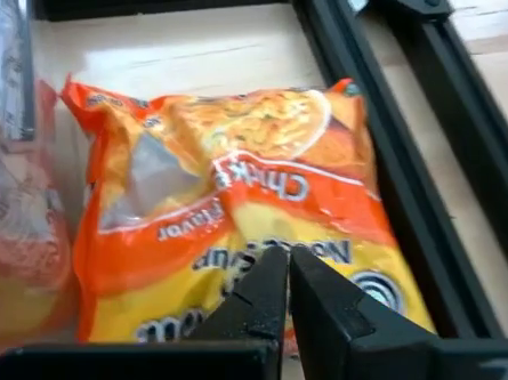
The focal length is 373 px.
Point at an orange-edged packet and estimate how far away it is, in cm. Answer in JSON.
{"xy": [238, 217], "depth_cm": 12.2}
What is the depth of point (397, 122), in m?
0.19
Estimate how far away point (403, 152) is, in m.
0.18
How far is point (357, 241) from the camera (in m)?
0.14
